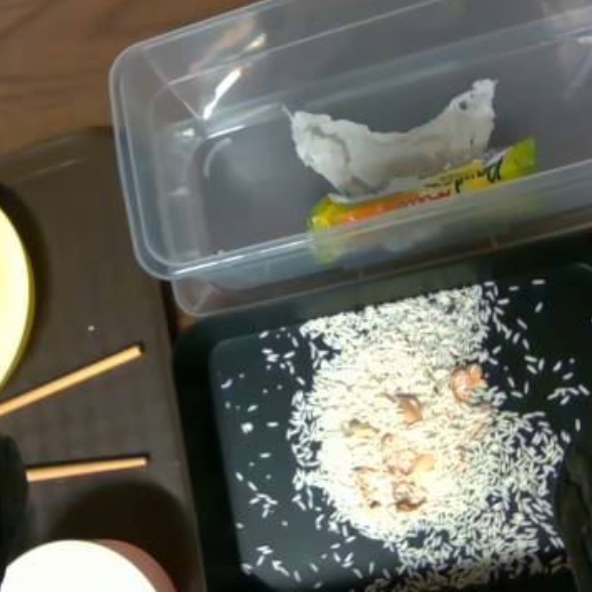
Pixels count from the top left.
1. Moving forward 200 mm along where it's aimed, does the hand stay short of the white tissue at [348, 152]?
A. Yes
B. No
A
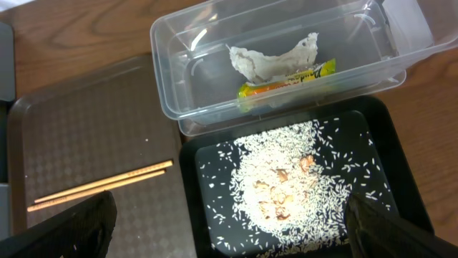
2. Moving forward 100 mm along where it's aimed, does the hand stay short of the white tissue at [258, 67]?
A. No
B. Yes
B
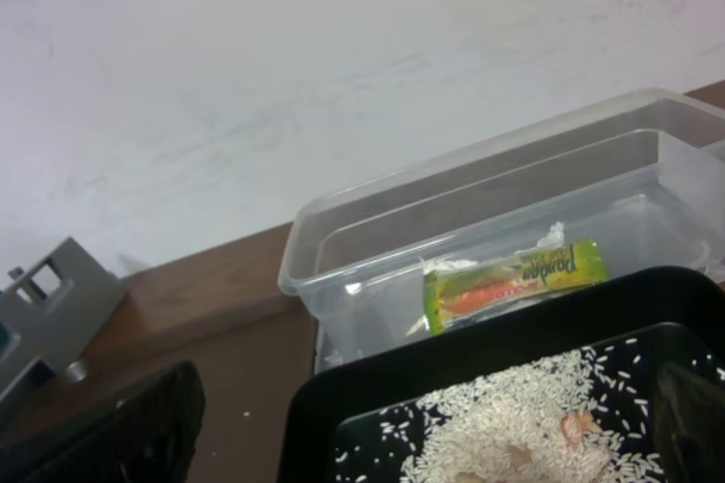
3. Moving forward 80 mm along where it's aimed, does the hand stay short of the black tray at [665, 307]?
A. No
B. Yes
B
